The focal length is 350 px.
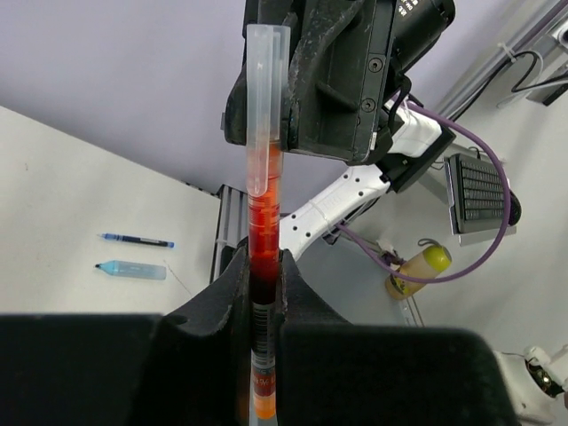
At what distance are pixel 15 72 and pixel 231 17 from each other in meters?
0.399

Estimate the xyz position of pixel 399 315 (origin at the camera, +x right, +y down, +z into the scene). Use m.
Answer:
(0.292, 0.250, 0.862)

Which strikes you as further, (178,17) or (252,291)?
(178,17)

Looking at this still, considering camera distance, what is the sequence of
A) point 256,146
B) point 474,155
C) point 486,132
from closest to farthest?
point 256,146 → point 474,155 → point 486,132

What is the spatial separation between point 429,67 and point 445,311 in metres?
0.920

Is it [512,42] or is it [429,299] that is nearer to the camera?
[512,42]

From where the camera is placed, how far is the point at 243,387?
72mm

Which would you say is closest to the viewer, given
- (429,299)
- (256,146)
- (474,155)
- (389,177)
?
(256,146)

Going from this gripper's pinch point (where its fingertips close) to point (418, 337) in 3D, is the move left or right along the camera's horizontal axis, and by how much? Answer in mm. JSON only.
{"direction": "right", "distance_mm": 19}

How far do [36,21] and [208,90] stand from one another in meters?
0.290

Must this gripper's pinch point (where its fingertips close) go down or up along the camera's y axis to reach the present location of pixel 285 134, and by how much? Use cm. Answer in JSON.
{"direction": "up", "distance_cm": 3.9}

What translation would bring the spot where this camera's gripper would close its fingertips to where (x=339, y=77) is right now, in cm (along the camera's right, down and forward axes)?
(3.1, -7.9, 0.4)

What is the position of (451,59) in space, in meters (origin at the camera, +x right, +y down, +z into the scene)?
(0.327, -0.302, 0.668)

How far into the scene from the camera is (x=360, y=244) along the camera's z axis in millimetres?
929

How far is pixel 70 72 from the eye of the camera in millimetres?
619

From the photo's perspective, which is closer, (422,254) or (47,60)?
(47,60)

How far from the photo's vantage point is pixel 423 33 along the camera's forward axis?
225 millimetres

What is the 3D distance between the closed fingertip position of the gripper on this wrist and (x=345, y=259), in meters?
0.769

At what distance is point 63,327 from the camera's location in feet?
0.113

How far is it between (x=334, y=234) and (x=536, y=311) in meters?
1.031

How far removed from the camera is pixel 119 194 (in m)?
0.624

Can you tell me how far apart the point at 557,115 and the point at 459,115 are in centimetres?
32.6

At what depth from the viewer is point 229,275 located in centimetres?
10.9

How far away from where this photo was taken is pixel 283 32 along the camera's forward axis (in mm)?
86

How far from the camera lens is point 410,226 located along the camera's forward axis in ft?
3.412

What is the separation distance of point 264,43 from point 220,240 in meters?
0.623

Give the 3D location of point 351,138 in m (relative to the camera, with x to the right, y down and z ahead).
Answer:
(0.031, -0.035, 0.160)
